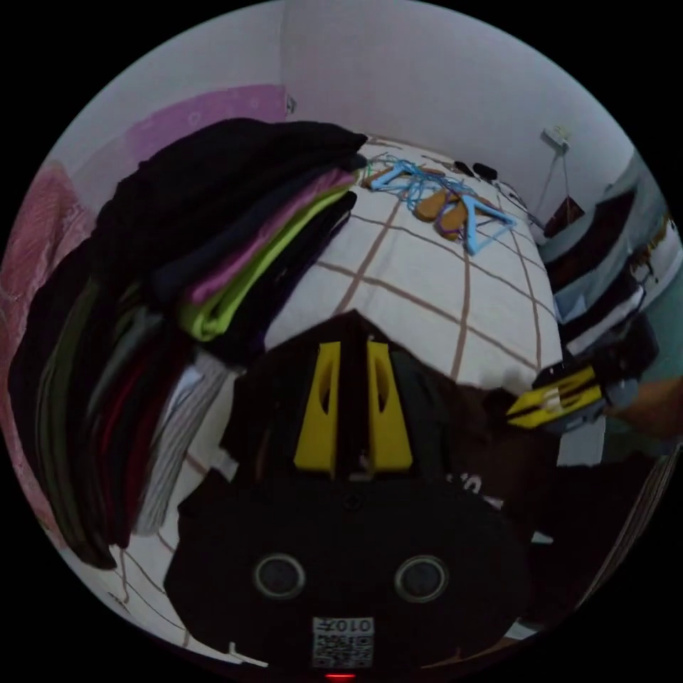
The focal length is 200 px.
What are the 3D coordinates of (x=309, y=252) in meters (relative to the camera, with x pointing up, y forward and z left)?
(0.163, 0.313, 0.061)

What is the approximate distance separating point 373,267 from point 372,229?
147 mm

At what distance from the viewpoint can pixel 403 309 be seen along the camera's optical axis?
0.373 m

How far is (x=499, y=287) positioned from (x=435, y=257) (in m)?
0.192

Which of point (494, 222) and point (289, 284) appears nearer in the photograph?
point (289, 284)

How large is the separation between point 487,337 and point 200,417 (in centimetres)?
55.1

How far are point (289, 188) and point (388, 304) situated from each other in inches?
10.25

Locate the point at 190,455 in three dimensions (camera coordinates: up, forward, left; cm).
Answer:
(-16.8, 23.4, 24.5)

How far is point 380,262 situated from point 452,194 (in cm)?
52.1

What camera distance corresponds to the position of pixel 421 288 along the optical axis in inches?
15.58

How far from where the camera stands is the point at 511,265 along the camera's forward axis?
465 mm

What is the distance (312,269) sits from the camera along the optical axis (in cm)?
40.4

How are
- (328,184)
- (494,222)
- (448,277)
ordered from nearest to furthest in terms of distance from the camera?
(328,184), (448,277), (494,222)

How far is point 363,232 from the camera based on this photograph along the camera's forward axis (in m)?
0.461

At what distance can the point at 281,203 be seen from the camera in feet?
0.623

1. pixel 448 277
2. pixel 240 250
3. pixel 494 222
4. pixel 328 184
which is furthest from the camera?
pixel 494 222

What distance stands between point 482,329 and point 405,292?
0.602 ft

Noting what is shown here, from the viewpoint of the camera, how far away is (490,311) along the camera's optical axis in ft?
1.269

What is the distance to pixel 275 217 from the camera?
0.204m

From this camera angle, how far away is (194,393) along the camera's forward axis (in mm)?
244

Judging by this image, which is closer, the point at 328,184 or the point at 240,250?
the point at 240,250

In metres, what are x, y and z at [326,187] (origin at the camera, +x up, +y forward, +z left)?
(0.265, 0.267, 0.031)
